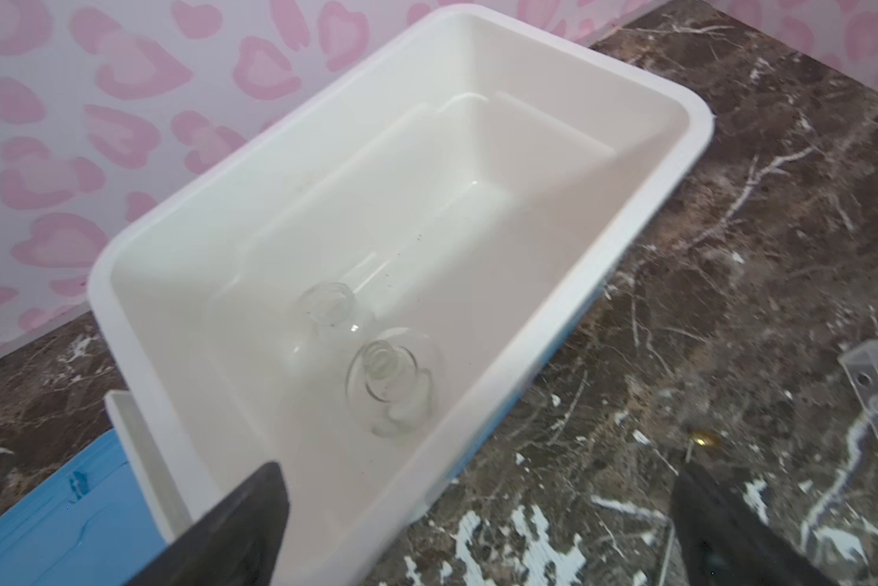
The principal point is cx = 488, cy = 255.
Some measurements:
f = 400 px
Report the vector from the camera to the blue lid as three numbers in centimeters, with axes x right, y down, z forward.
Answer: (-31.9, 20.8, 31.5)
